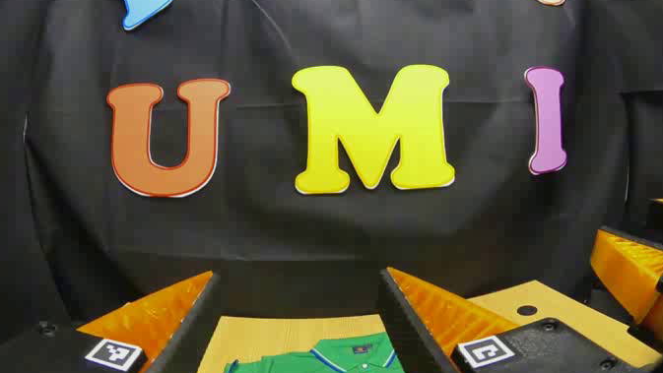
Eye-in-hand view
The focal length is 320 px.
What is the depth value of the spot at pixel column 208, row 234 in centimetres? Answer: 63.1 cm
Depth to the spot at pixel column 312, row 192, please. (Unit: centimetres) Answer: 64.3 cm
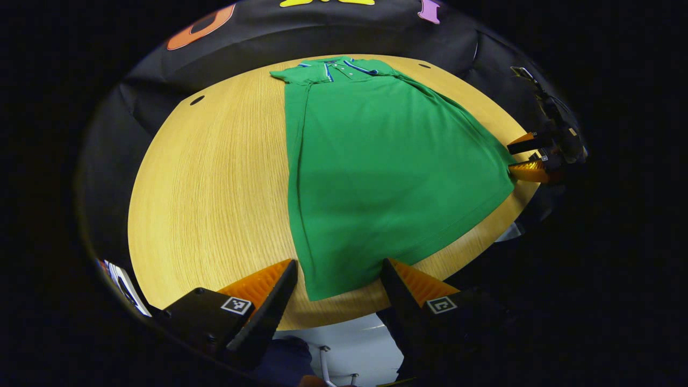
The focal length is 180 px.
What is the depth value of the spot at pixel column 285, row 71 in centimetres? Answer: 29.4 cm
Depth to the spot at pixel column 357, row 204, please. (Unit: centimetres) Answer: 15.5 cm
